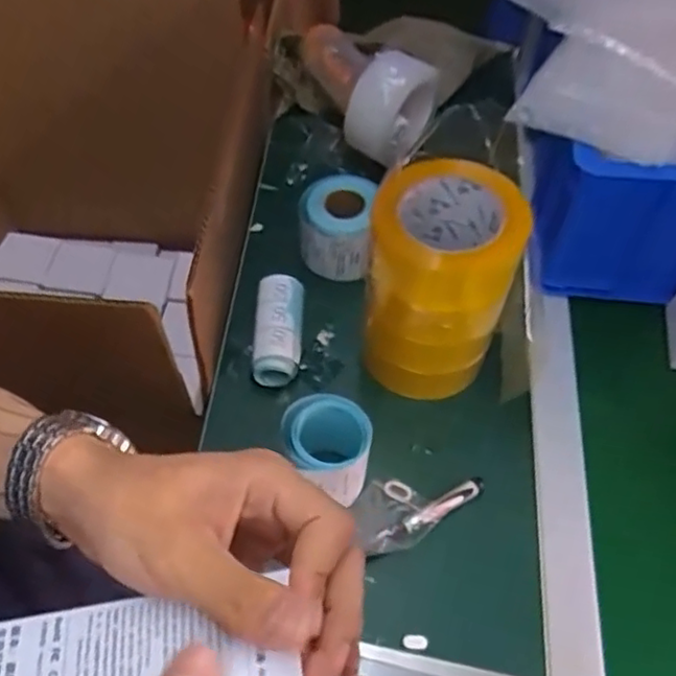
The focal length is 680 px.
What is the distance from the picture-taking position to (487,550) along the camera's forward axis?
0.566 meters

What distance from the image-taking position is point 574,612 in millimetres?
533

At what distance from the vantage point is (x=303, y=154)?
81.9cm

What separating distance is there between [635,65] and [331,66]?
1.179 ft

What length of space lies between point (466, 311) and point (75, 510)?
349 mm

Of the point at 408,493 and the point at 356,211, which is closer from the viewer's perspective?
the point at 408,493

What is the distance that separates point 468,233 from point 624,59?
176mm

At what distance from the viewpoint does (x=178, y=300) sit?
745 mm

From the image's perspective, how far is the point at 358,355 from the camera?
0.649 metres

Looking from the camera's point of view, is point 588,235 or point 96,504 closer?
point 96,504

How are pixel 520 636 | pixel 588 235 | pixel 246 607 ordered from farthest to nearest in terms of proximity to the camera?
pixel 588 235 > pixel 520 636 > pixel 246 607

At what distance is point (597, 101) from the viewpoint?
57.4cm

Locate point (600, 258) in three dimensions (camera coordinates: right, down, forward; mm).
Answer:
(241, -72, 661)

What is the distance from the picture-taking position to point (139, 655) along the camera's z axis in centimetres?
24.2

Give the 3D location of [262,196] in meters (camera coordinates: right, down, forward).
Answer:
(-0.088, -0.160, 0.783)

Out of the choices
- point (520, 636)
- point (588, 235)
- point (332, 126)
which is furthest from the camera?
point (332, 126)

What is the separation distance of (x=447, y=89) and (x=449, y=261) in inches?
14.74

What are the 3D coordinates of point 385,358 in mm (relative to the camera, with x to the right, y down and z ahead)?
(41, 19, 612)

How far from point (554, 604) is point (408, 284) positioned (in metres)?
0.277

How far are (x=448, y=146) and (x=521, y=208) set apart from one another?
8.0 cm

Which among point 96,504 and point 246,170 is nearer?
point 96,504

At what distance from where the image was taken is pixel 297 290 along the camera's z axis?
65.9 centimetres

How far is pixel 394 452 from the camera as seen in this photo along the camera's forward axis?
62.3 centimetres
